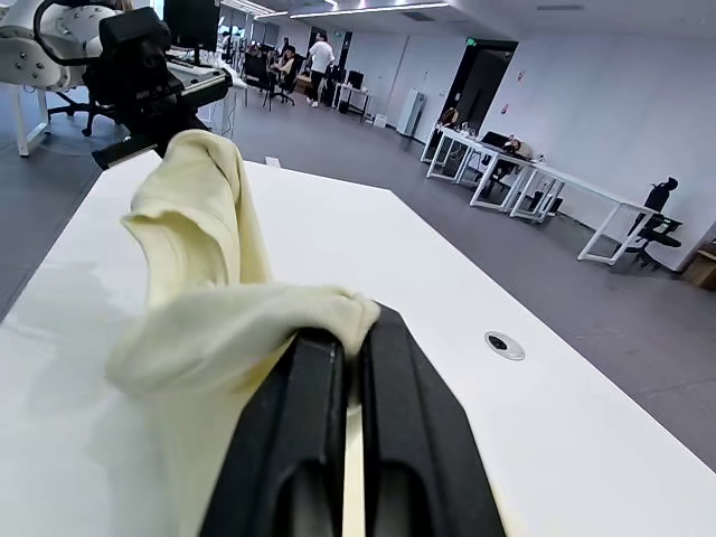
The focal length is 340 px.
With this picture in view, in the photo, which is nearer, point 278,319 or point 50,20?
point 278,319

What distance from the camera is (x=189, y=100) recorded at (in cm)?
28.1

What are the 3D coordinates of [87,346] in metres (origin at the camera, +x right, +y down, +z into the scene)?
(-0.227, 0.049, 0.286)

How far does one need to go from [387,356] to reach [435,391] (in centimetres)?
1.1

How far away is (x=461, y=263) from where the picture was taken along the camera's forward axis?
651 millimetres

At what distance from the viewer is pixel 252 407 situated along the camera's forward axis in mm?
62

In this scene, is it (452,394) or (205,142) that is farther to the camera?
(205,142)

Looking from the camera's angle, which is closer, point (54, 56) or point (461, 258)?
point (54, 56)

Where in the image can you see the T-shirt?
(241, 326)

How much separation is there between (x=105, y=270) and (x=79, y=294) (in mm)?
47

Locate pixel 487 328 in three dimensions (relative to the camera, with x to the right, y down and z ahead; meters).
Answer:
(0.180, 0.056, 0.470)

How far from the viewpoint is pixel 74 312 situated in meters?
0.313

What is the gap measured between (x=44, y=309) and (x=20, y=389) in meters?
0.098

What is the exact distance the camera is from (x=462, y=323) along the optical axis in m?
0.466

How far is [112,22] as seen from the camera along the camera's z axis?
9.06 inches

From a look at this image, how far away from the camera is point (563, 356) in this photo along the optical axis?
45.8 centimetres

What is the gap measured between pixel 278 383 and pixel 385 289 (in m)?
0.433

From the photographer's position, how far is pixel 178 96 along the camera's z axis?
27.4cm
